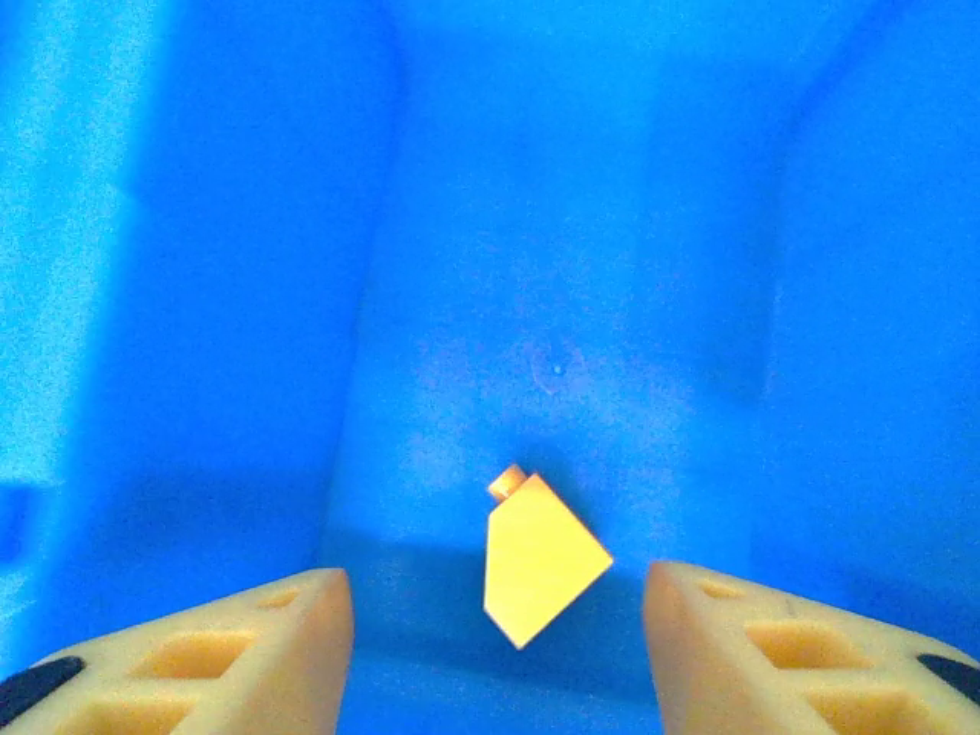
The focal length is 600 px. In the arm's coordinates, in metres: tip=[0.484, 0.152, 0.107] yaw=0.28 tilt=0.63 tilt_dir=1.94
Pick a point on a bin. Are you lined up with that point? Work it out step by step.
Bin: pixel (230, 307)
Going straight down, the gripper lands at: (511, 554)
Gap right in the picture: about -0.051 m
Gap up in the picture: about 0.051 m
Picture right, in the arm's axes = (cos(yaw), sin(yaw)) = (cos(0.28), sin(0.28)) = (0.961, 0.276)
Picture up, in the arm's axes = (-sin(yaw), cos(yaw)) = (-0.276, 0.961)
Move = gap right * picture right + gap up * picture up = -0.051 * (0.961, 0.276) + 0.051 * (-0.276, 0.961) = (-0.063, 0.035) m
New position = tip + move = (0.484, 0.152) + (-0.063, 0.035) = (0.421, 0.187) m
Distance to move = sqrt((-0.063)^2 + 0.035^2) = 0.072 m
Lined up (within 0.02 m)? 0.072 >= 0.02, so no
